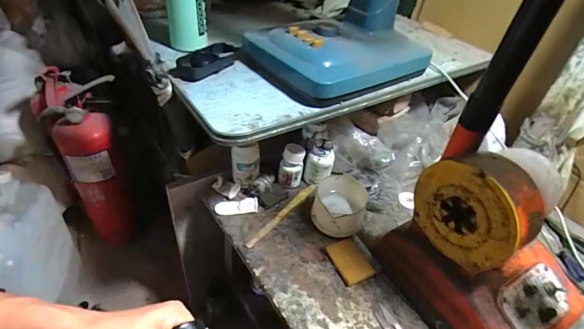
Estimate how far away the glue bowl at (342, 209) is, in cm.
57.9
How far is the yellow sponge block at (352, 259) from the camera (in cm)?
53.3
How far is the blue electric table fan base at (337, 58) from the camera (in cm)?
60.6
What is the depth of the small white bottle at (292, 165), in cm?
63.4
